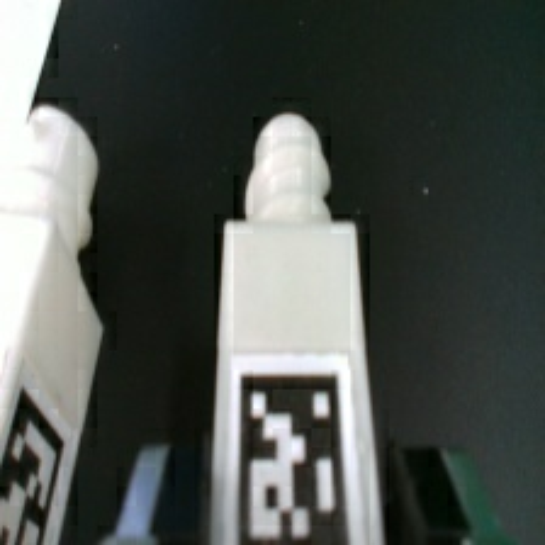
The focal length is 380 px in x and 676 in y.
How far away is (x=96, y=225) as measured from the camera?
0.127 m

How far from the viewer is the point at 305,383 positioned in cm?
7.5

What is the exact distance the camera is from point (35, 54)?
15.3 centimetres

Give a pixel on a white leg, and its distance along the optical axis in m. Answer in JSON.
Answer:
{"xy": [288, 317], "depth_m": 0.077}

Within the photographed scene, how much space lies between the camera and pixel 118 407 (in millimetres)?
107

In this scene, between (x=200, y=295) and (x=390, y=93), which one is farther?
(x=390, y=93)

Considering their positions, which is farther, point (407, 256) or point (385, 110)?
point (385, 110)

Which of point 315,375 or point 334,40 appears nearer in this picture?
point 315,375

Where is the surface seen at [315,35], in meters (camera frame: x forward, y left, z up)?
(0.157, -0.016, 0.054)

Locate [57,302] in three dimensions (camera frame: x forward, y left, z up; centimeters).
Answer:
(9.1, 5.2, -0.5)

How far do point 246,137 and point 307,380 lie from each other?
7.7cm

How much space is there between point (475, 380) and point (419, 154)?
0.161ft

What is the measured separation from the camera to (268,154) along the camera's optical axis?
95 mm

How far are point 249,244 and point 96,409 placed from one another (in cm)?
5.7

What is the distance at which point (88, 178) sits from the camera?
113mm

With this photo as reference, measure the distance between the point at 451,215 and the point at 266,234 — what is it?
0.077m

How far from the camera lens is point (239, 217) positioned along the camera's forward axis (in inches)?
5.03

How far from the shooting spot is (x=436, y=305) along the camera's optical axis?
118 millimetres
